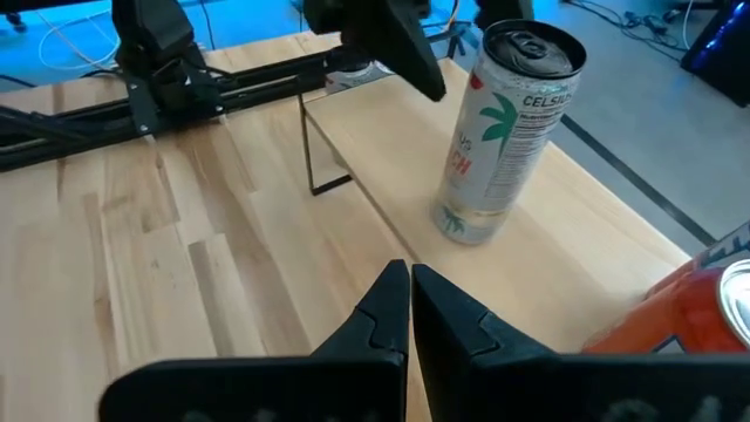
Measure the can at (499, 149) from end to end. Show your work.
Actual span ≈ 16.0 cm
Opposite edges: (467, 243), (543, 24)
Apparent span = √((543 - 467)² + (243 - 24)²) = 232 px
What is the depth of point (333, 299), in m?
0.428
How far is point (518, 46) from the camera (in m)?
0.202
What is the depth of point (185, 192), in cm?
50.6
